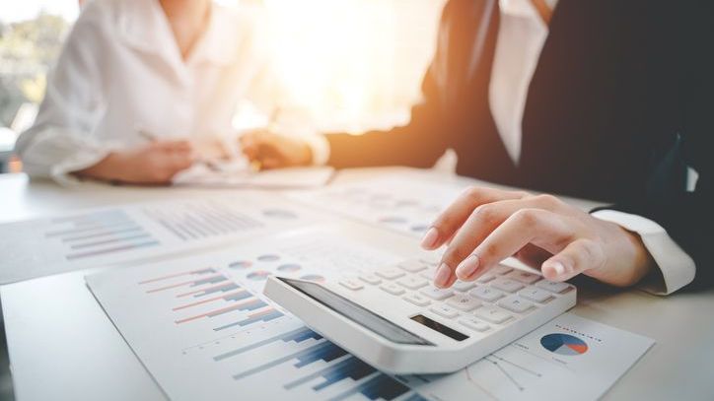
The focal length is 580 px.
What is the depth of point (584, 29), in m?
0.576
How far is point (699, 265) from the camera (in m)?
0.353
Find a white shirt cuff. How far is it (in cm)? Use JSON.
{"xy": [658, 250], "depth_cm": 35.3}
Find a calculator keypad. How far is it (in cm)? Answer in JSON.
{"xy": [463, 297], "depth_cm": 30.6}
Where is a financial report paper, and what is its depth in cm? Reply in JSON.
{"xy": [389, 201], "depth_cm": 58.6}
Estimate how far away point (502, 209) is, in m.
0.336
